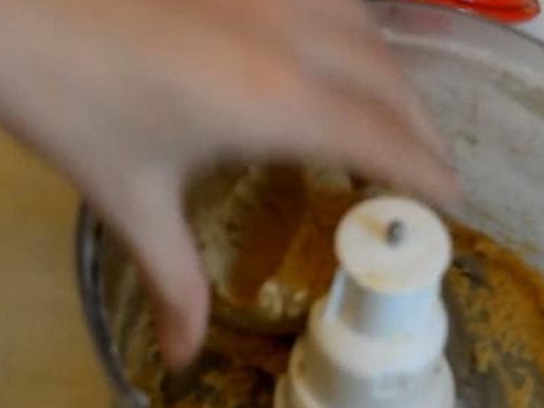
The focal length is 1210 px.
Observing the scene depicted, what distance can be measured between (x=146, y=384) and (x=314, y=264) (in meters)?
0.07

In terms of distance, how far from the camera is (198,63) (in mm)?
273

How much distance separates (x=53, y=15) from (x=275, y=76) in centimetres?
5

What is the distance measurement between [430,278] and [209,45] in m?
0.10

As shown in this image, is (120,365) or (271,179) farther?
(271,179)

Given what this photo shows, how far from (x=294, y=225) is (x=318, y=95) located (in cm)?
12

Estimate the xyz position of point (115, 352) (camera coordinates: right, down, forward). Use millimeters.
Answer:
(-41, 39, 321)

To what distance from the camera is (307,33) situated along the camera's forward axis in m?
0.30

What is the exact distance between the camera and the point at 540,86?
42 centimetres

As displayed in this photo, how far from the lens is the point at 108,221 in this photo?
0.95ft

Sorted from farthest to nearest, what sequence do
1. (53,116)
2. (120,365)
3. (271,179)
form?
(271,179) → (120,365) → (53,116)

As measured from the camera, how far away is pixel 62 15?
263mm

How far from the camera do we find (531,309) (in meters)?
0.44

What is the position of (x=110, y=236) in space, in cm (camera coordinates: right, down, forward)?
(-5, 1, 34)

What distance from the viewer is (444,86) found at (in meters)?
0.43

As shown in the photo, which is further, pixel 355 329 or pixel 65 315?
pixel 65 315

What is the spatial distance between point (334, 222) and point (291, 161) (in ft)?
0.13

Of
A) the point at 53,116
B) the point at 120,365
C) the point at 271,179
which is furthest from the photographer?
the point at 271,179

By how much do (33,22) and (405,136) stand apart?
11cm

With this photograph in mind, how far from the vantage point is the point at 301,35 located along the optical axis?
11.8 inches

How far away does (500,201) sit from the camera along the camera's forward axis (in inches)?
17.8

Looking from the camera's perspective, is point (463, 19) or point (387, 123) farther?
point (463, 19)

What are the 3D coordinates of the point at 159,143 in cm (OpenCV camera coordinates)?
(-3, -1, 28)
